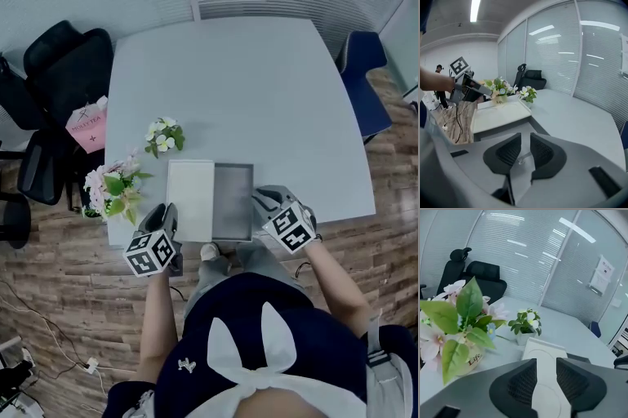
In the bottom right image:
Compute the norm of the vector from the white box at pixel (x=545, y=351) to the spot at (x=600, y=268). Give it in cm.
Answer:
129.2
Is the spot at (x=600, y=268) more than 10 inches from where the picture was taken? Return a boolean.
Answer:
True
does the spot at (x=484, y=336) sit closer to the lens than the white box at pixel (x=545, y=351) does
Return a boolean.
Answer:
True
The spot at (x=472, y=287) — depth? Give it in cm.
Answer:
13.7
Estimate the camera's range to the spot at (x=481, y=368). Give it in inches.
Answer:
7.8
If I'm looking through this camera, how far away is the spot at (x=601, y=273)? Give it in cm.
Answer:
73.9
